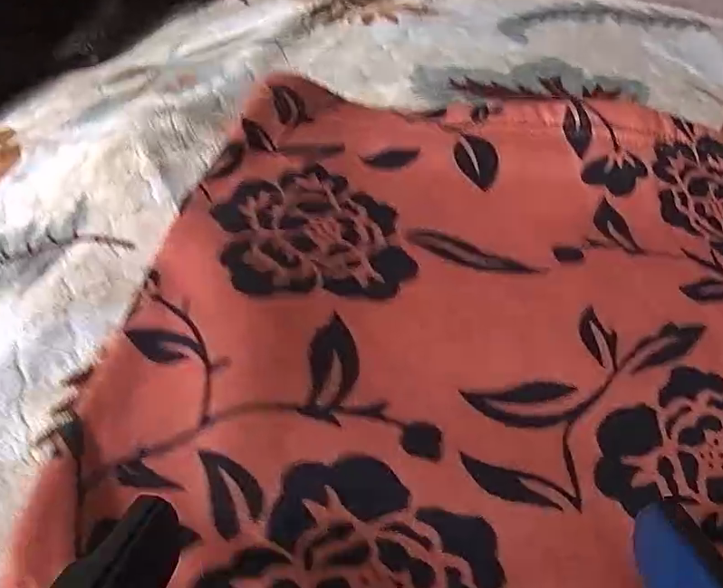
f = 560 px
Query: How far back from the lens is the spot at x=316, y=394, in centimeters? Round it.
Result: Approximately 15 centimeters.
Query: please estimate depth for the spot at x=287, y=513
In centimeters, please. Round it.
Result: Approximately 13 centimeters.
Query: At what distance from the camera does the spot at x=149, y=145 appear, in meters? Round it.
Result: Approximately 0.27 meters.
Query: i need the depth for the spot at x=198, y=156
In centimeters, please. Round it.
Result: Approximately 27 centimeters.
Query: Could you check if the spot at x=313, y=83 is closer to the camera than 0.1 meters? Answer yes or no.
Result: No.
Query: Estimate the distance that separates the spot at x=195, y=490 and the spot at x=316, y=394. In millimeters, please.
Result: Approximately 42 millimeters.
